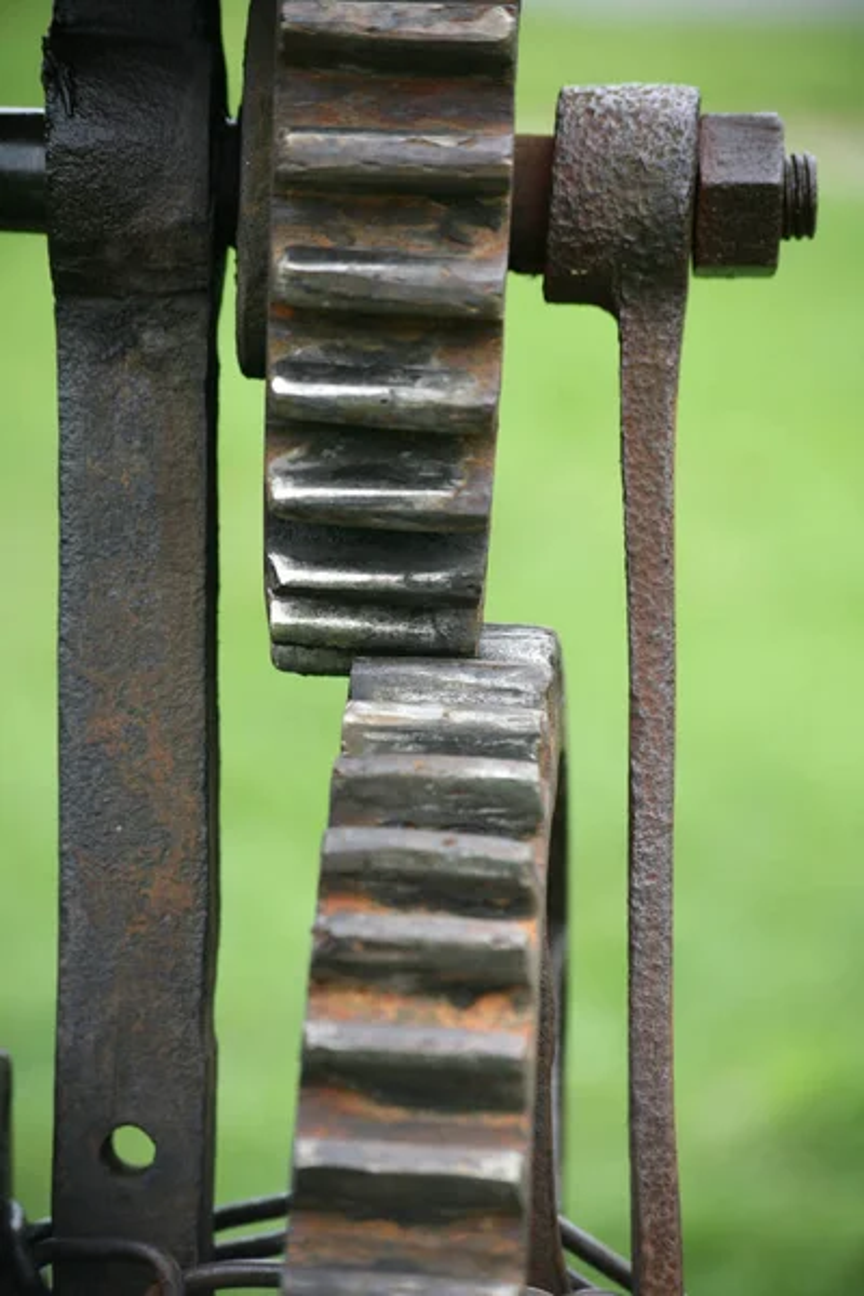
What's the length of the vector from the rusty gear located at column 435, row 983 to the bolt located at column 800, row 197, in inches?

7.5 inches.

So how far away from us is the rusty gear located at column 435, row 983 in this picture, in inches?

27.1 inches.

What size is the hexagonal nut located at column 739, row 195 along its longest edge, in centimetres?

3.2 centimetres.

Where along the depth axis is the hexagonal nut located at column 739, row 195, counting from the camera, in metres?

0.763 metres.

